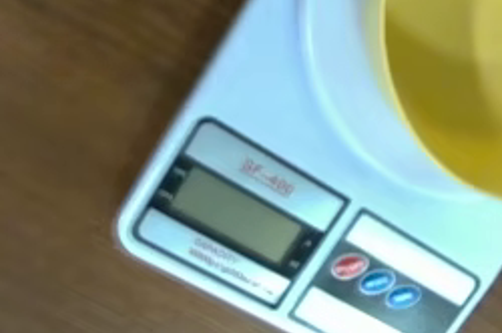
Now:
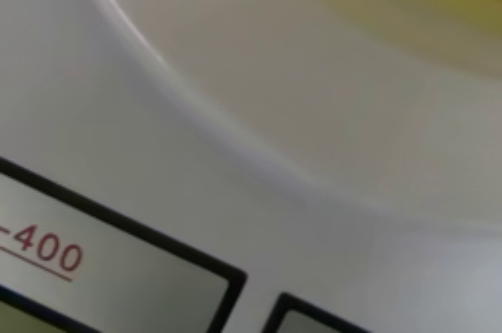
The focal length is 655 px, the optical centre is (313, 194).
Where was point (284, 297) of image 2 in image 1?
[362, 208]
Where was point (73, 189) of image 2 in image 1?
[293, 164]
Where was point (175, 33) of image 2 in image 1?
[349, 121]
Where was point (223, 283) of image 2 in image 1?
[342, 202]
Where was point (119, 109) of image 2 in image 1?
[314, 136]
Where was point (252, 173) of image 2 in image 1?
[358, 164]
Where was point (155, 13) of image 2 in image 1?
[344, 114]
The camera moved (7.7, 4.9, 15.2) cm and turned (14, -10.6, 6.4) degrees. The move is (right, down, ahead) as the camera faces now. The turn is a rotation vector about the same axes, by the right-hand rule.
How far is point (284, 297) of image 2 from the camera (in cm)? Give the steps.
Same point in image 1: (362, 208)
Lens distortion: small
Without the rotation = (362, 208) rotated by (-14, 10.6, -6.4) degrees = (502, 362)
Parallax in x = 502 - 284 = 218 px
Pixels from centre = 502 - 313 = 189 px
Depth = (focal length * move right - pixels from centre * move ahead) / parallax = (655 * 7.7 - 189 * 15.2) / 218 = (5043.5 - 2872.8) / 218 = 2170.7 / 218 = 10.0 cm
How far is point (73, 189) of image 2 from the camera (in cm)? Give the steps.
Same point in image 1: (293, 164)
Lens distortion: small
Without the rotation = (293, 164) rotated by (-14, 10.6, -6.4) degrees = (422, 322)
Parallax in x = 422 - 73 = 349 px
Pixels from centre = 422 - 313 = 109 px
Depth = (focal length * move right - pixels from centre * move ahead) / parallax = (655 * 7.7 - 109 * 15.2) / 349 = (5043.5 - 1656.8) / 349 = 3386.7 / 349 = 9.7 cm
